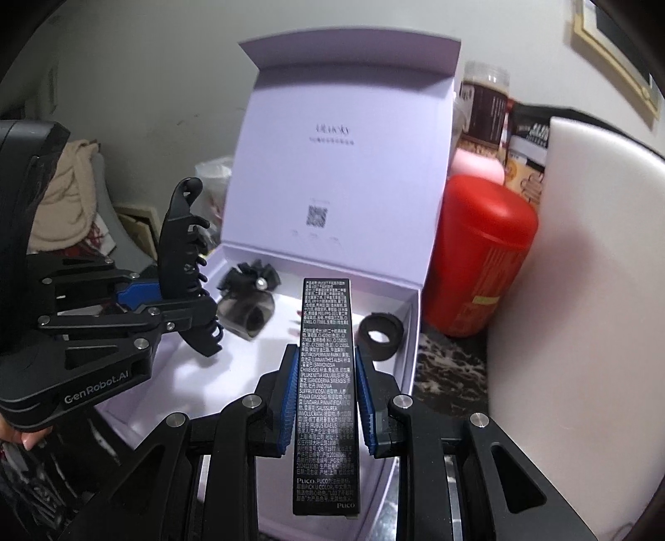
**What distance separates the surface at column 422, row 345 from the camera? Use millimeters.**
The surface at column 422, row 345 sits about 250 mm away.

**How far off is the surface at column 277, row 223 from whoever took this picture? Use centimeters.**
Roughly 25.1 cm.

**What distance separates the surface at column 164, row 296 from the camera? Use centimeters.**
12.9 cm or so.

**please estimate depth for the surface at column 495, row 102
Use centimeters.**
Somewhere near 18.3 cm.

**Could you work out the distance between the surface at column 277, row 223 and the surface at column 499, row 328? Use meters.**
Around 0.256 m.

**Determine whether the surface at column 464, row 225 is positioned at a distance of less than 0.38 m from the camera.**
Yes.

